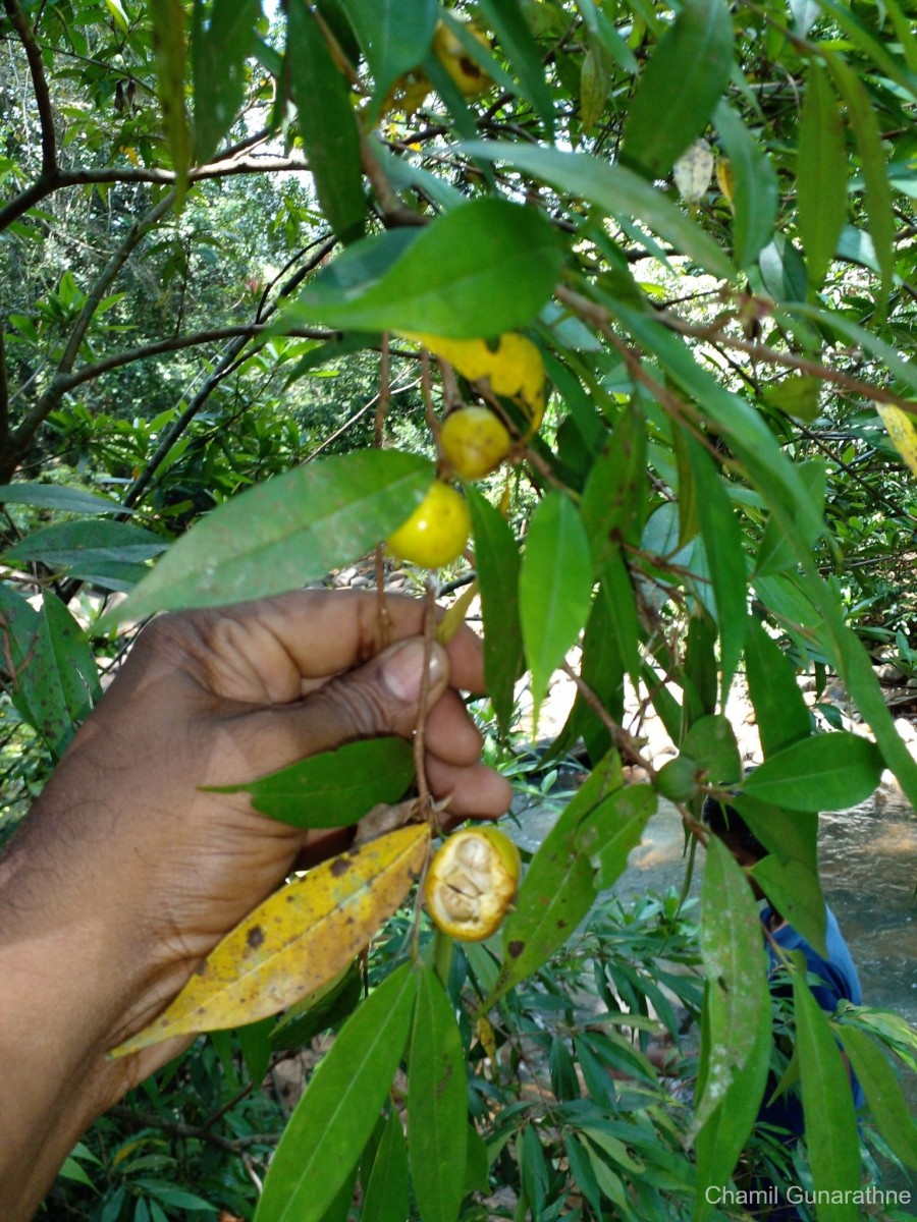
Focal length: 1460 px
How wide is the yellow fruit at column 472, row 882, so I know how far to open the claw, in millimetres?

30

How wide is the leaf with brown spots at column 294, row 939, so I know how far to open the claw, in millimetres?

33

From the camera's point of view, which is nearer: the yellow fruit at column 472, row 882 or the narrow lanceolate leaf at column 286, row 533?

narrow lanceolate leaf

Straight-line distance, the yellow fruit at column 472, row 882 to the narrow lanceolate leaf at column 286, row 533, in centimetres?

15.8

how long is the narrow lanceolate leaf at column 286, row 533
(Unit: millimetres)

95

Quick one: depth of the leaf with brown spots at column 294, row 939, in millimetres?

492

